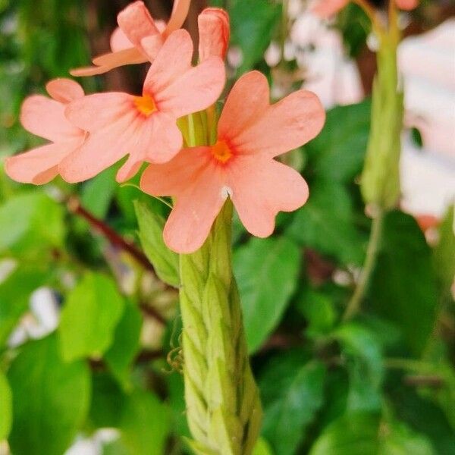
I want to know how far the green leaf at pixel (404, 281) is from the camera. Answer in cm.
34.0 centimeters

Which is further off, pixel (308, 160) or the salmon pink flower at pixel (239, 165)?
pixel (308, 160)

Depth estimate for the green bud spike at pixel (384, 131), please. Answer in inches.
10.6 inches

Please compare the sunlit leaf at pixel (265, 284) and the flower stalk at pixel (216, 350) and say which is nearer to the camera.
the flower stalk

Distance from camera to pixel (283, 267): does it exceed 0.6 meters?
nope

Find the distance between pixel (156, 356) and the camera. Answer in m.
0.365 meters

